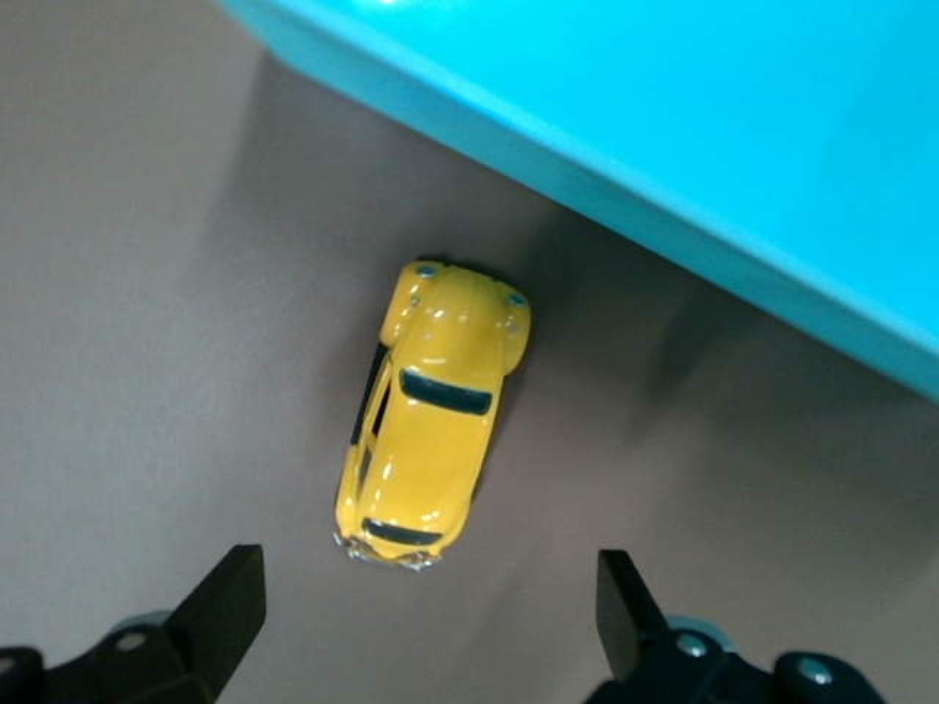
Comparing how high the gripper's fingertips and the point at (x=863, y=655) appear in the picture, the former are higher.
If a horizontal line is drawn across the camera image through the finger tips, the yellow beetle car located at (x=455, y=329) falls above it.
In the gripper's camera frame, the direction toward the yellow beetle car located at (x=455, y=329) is up.
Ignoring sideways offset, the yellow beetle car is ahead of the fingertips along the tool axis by 2.6 cm.
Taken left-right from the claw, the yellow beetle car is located 0.5 cm right.
